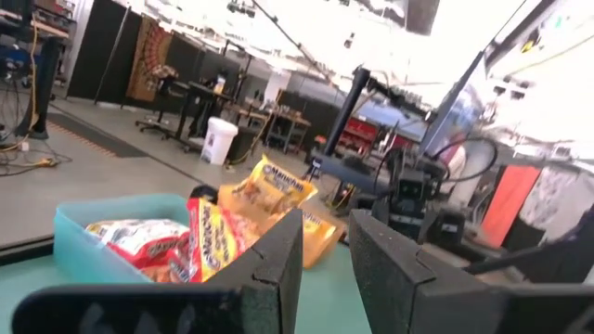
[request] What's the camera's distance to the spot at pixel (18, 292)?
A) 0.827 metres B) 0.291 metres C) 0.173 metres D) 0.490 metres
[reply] B)
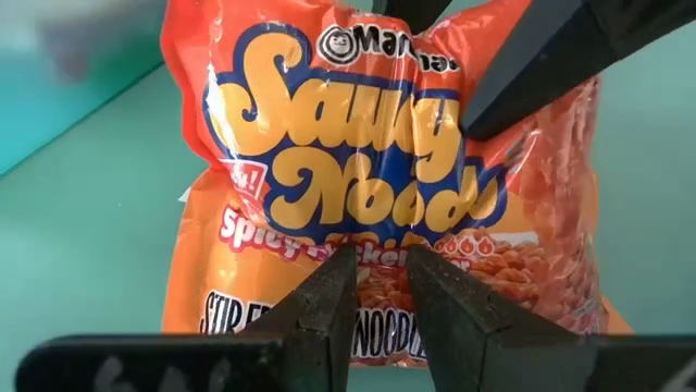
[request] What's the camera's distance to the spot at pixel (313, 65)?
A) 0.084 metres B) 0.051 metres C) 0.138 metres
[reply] A)
